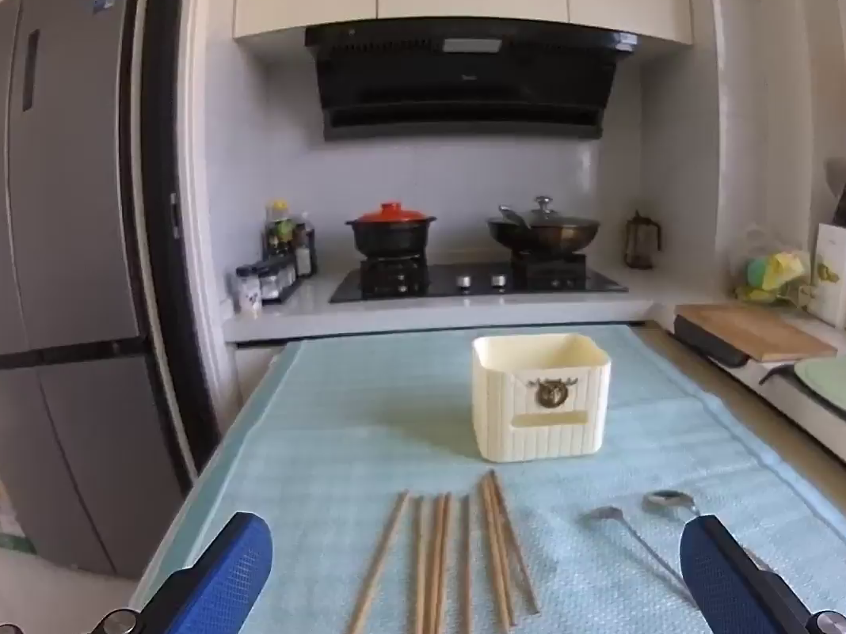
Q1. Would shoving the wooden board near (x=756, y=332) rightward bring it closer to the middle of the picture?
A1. No.

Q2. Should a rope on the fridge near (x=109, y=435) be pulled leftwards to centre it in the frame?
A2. No.

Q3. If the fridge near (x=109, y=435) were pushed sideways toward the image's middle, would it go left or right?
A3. Right.

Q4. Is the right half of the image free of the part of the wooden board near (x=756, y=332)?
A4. No.

